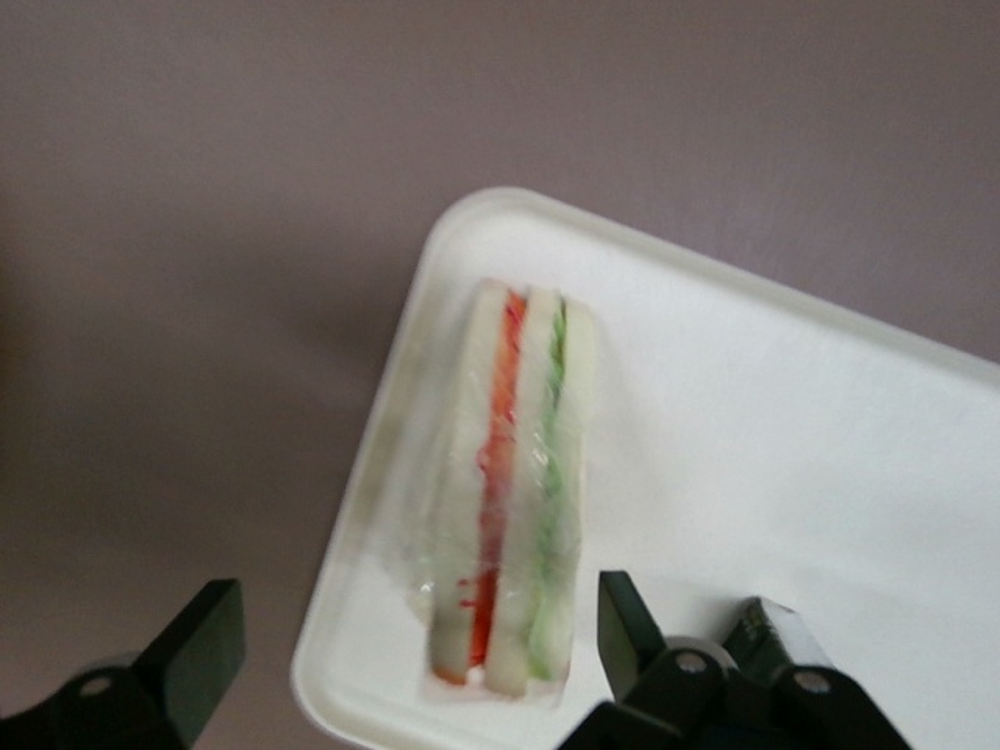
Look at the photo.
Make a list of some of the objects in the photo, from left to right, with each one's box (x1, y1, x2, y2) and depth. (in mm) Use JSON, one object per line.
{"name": "white tray", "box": [292, 189, 1000, 750], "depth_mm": 262}
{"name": "wrapped sandwich", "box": [428, 281, 594, 697], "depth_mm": 215}

